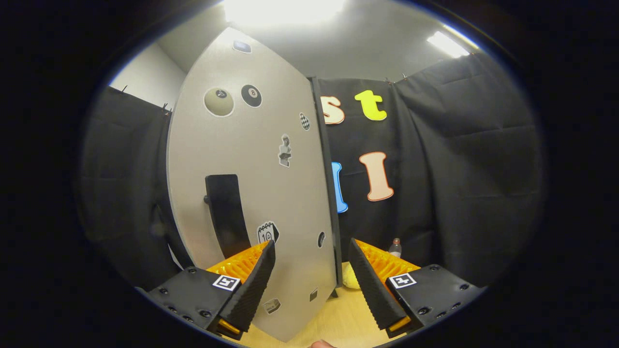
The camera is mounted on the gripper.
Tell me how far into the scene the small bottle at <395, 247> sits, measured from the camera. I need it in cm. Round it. Roughly 59 centimetres.
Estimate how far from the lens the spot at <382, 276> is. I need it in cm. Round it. Roughly 8 centimetres.
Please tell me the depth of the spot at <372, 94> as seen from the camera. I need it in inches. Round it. Roughly 37 inches.
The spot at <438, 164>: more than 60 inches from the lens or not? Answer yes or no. No.
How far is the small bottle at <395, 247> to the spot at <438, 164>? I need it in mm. Roughly 613 millimetres.
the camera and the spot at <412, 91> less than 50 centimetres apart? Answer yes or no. No.
